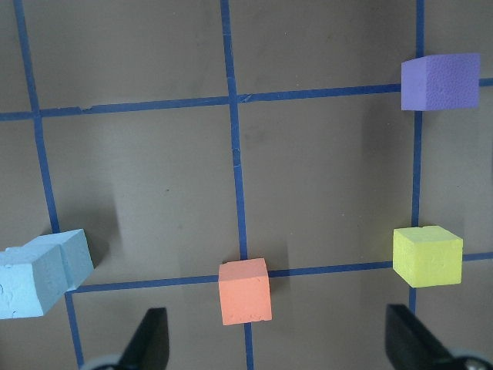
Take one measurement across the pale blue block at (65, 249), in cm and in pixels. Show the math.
Physical span ≈ 7.1 cm
Endpoints: (50, 234), (89, 274)
Span in pixels = √((89 − 50)² + (274 − 234)²) = 56 px
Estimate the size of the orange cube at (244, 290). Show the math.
Physical span ≈ 7.7 cm
Endpoints: (240, 260), (248, 321)
Span in pixels = √((248 − 240)² + (321 − 260)²) = 62 px
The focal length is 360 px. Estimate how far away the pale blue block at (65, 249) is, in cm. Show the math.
Distance from the camera = focal length × physical span / span in pixels = 360 × 7.1 / 56 = 45.6 cm
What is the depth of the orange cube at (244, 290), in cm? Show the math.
Distance from the camera = focal length × physical span / span in pixels = 360 × 7.7 / 62 = 44.7 cm
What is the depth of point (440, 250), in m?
0.43
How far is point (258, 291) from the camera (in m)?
0.44
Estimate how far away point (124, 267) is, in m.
0.49
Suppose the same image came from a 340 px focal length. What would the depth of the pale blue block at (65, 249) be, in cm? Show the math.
Distance from the camera = focal length × physical span / span in pixels = 340 × 7.1 / 56 = 43.1 cm
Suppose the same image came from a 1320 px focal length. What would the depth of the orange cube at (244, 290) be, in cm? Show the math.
Distance from the camera = focal length × physical span / span in pixels = 1320 × 7.7 / 62 = 163.9 cm
